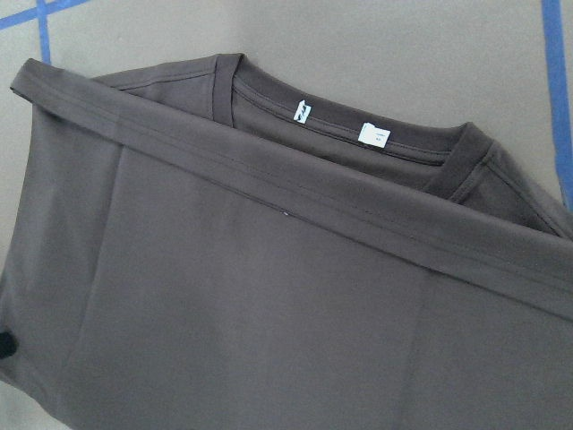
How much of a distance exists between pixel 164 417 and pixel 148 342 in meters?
0.06

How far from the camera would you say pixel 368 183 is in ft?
0.89

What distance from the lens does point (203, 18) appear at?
319 mm

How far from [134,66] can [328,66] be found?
0.16 meters

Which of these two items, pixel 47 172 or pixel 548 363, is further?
pixel 47 172

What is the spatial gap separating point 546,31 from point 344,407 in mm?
277

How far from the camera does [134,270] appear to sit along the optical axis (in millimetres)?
344

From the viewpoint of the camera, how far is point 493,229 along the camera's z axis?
24.6cm

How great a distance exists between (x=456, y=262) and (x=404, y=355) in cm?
7.4

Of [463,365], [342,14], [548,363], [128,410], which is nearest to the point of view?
[548,363]

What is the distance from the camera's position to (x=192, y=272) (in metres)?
0.33

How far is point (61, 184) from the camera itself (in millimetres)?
366

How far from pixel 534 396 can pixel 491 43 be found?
21.7cm

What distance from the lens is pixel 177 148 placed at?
0.33 metres

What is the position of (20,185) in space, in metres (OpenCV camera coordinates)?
(-0.247, -0.026, 0.381)

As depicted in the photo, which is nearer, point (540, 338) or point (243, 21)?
point (540, 338)

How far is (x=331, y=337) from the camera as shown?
0.30m

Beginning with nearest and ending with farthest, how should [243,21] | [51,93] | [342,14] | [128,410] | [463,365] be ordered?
[463,365]
[342,14]
[243,21]
[128,410]
[51,93]

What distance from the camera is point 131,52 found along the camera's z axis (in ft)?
1.11

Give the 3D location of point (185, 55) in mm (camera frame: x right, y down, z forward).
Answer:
(-80, -124, 324)

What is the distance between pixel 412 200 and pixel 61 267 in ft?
1.00

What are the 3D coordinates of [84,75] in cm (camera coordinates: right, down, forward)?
(-17.5, -11.9, 35.6)
